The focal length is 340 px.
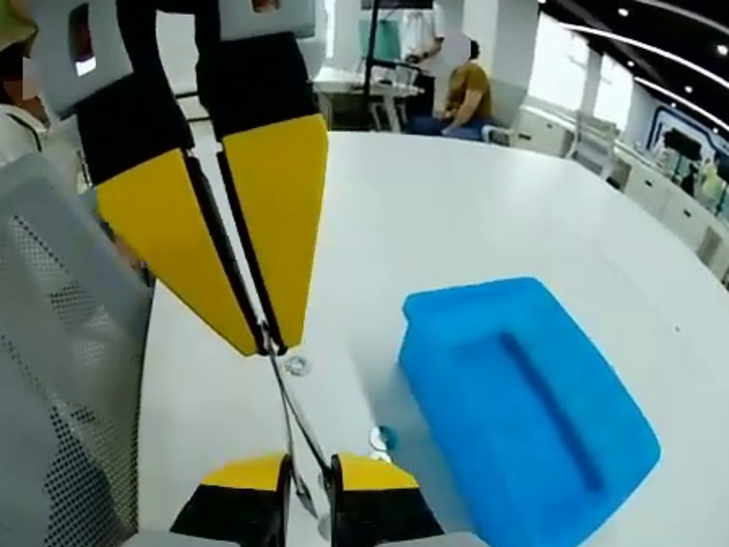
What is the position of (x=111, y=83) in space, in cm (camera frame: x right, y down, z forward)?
(-4.9, -4.0, 4.7)

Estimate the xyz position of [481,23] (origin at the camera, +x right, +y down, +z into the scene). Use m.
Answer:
(1.450, -2.790, 2.948)

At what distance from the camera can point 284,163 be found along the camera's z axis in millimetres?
59

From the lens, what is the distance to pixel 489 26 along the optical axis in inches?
112.69

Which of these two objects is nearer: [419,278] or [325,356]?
[325,356]

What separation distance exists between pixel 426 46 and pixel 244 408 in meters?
2.622

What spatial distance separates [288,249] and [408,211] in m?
0.368

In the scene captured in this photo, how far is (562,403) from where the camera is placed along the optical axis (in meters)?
0.202

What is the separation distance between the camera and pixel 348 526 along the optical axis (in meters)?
0.059

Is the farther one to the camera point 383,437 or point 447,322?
point 447,322

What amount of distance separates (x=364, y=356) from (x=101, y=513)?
0.209 metres

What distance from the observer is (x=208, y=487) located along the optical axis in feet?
0.217

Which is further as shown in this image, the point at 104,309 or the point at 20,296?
the point at 104,309

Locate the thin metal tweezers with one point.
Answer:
(286, 406)

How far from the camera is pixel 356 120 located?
7.971 ft

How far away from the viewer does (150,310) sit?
0.239 meters

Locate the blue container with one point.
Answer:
[521, 390]

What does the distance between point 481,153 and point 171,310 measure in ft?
2.451

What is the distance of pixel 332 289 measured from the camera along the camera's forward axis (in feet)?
0.917
